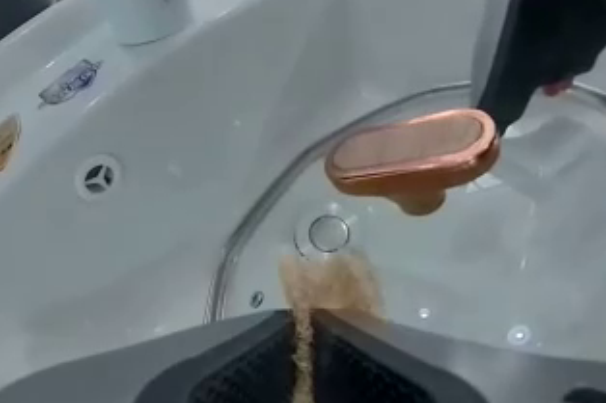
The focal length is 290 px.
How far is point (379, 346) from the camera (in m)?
0.072
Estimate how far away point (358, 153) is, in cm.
12.8
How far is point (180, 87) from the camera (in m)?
0.168
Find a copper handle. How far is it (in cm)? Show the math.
Location: (413, 155)
Edges: (334, 185), (499, 144)
Apparent size = √((499 − 334)² + (185 − 144)²) = 170 px
Physical size ≈ 6.8 cm
Depth = focal length × physical size ÷ apparent size = 290 × 6.8 ÷ 170 = 11.6 cm
